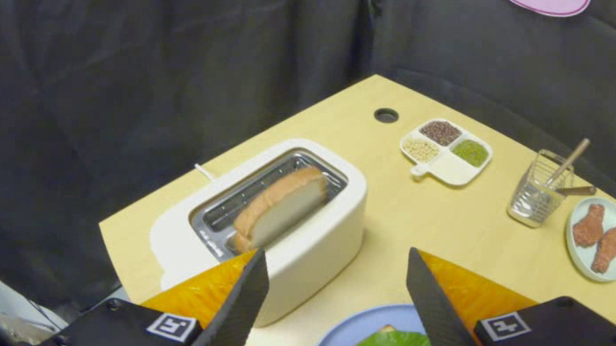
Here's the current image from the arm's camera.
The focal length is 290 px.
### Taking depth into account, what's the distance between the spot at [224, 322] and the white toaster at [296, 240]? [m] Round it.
0.14

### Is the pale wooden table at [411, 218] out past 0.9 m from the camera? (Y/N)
N

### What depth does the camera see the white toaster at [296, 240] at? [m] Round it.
0.23

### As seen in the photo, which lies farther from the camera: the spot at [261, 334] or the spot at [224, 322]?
spot at [261, 334]

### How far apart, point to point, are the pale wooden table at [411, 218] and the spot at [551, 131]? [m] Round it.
0.50

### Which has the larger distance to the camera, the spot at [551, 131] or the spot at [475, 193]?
spot at [551, 131]

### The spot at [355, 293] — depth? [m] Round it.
0.35

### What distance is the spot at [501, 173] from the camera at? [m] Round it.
0.46

